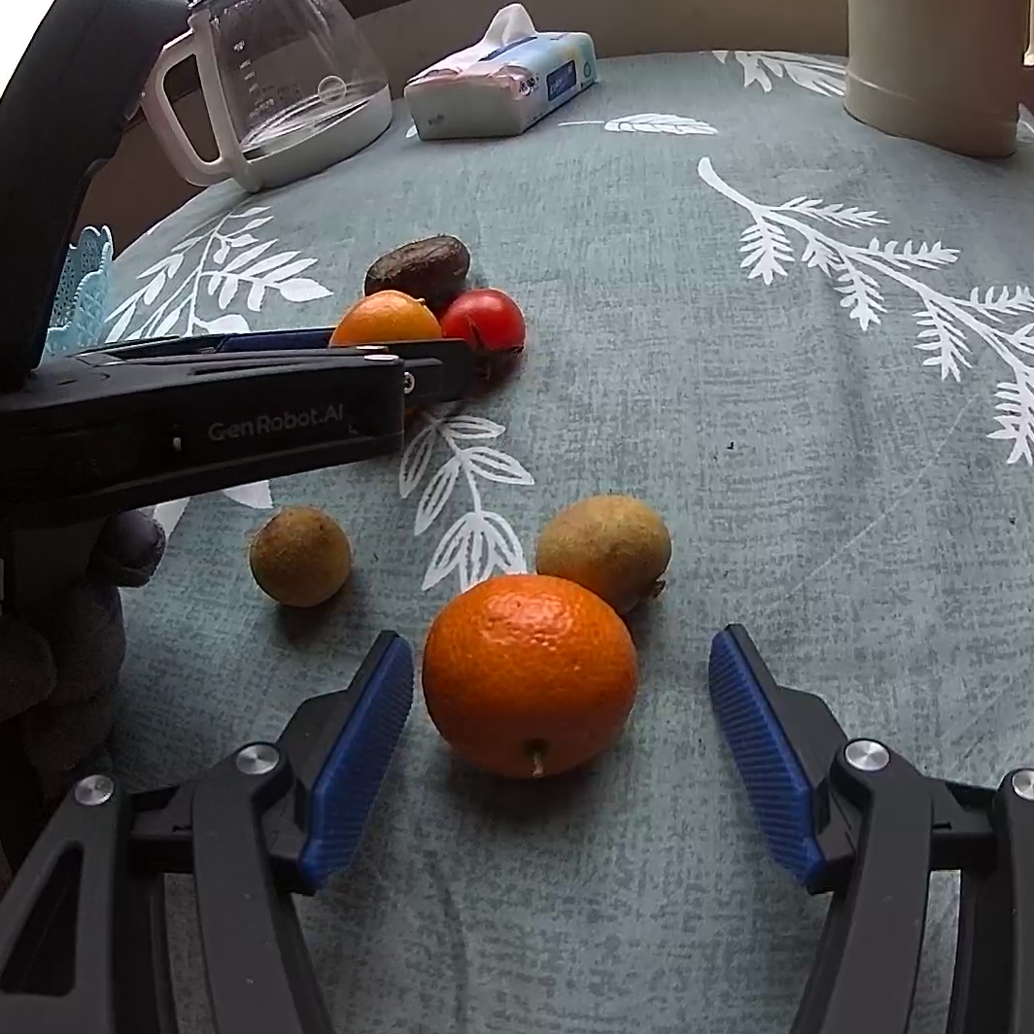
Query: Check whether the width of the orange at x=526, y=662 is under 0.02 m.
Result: no
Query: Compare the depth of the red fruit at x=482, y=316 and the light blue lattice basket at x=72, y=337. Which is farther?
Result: light blue lattice basket
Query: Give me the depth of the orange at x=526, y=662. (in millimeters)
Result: 93
